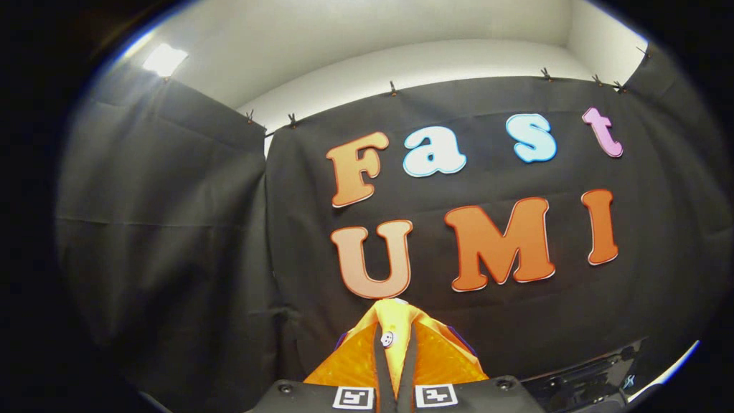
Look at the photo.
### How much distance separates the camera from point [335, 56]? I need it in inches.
54.5 in.

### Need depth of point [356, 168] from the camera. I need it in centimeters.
103.9 cm.

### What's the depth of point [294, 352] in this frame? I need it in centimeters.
83.6 cm.

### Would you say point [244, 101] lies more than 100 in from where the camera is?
No.

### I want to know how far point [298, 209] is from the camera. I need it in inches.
42.2 in.

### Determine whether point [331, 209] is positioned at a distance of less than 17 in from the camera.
No.

